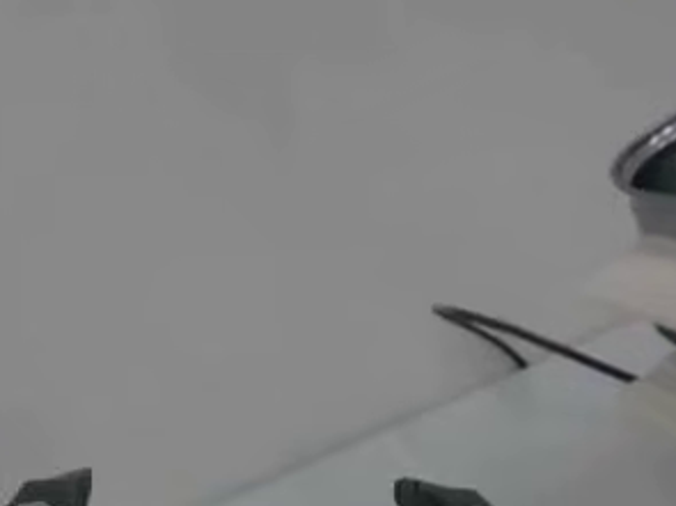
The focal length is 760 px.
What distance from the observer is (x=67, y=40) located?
0.569 metres

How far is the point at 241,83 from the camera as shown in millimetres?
619

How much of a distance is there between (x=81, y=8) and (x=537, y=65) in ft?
1.274

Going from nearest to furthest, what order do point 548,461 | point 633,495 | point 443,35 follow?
1. point 633,495
2. point 548,461
3. point 443,35

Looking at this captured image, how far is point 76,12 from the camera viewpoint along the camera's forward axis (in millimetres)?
569

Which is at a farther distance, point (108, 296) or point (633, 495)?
point (108, 296)

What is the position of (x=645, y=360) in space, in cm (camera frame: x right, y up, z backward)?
(26.3, -9.6, -70.9)

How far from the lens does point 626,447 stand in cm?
57.8

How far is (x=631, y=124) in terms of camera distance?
2.423 feet

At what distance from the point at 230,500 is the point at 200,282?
0.205 metres

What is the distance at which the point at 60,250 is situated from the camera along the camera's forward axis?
58.8cm

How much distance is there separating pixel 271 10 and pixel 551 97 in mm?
260

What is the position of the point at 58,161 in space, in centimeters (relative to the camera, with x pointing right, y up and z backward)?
(-22.3, 7.4, -57.8)

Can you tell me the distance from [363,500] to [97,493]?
0.232 meters

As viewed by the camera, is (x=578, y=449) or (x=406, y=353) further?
(x=406, y=353)

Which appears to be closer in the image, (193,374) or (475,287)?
(193,374)

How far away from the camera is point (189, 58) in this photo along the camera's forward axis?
1.976 ft

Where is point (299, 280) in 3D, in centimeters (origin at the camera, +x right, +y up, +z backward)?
(-3.6, -2.4, -66.0)

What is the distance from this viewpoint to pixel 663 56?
0.736m

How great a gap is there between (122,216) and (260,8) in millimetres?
200

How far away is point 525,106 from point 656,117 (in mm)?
129

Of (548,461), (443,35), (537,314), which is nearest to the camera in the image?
(548,461)

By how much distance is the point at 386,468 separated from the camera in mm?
652
